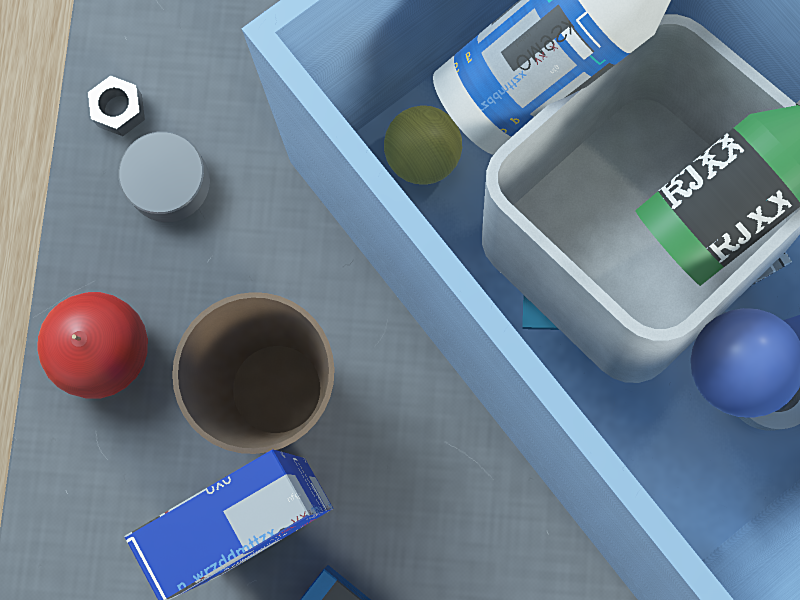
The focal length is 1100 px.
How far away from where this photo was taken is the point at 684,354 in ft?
2.35

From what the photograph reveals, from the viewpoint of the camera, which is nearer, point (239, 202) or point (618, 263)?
point (618, 263)

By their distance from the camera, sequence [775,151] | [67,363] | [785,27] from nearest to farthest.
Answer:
[775,151]
[785,27]
[67,363]

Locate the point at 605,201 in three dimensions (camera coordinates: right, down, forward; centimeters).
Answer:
(11.9, -5.7, 63.6)

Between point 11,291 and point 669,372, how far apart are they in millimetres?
1025

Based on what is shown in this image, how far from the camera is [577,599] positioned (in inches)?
27.31

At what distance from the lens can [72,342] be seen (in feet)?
2.17

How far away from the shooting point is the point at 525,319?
0.63 meters

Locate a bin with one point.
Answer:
(599,191)

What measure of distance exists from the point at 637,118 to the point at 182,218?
0.991 feet

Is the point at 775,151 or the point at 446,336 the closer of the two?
the point at 775,151

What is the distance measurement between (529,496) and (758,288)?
203mm

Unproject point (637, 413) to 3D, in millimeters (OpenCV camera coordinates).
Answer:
(153, 73, 710)

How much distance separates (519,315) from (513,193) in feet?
0.41

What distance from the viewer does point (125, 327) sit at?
2.209 feet

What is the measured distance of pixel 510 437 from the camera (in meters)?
0.70

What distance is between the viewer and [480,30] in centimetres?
73.8

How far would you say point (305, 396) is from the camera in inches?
28.05
